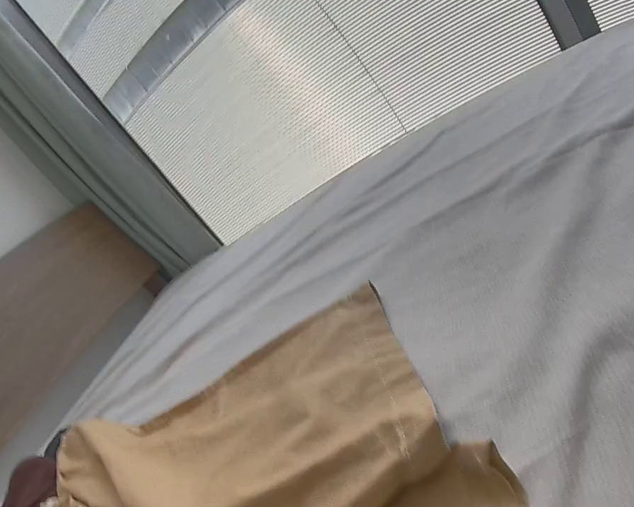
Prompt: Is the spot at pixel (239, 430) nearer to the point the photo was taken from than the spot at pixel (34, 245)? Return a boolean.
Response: true

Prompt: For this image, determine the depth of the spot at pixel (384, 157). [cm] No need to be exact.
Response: 90

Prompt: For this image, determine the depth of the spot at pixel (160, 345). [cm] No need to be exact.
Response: 72

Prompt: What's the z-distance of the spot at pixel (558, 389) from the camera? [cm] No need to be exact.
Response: 15

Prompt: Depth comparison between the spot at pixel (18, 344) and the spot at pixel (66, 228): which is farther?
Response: spot at pixel (66, 228)

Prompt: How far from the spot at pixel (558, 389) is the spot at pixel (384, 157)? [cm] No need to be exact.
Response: 81

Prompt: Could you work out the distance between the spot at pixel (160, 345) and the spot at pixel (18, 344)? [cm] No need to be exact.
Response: 53

